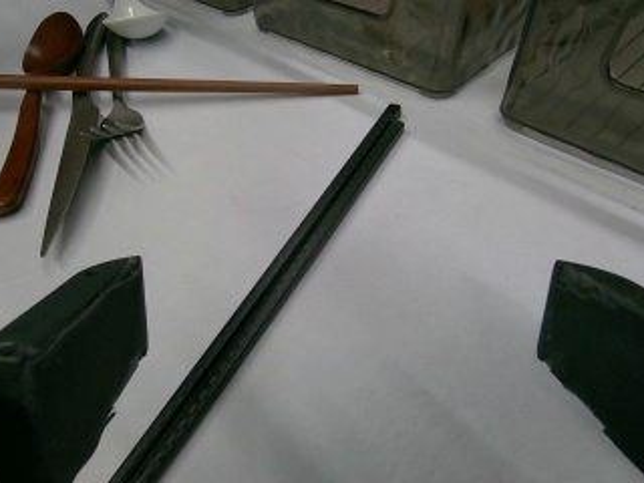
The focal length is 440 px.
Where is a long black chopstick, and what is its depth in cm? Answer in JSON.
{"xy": [180, 417], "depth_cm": 12.7}
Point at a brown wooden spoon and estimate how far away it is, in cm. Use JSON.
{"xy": [53, 49], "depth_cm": 27.1}
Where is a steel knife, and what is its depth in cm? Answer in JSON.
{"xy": [77, 151], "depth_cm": 20.8}
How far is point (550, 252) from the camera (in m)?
0.151
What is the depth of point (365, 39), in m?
0.226
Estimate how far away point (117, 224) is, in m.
0.185
